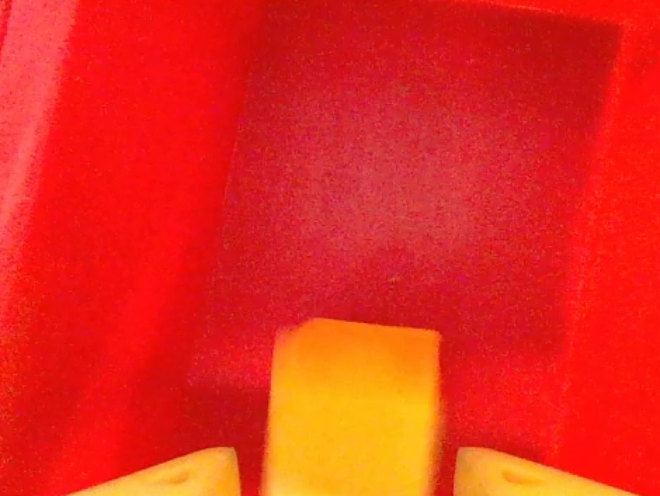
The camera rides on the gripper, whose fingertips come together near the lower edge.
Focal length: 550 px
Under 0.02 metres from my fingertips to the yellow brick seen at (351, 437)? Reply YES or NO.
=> YES
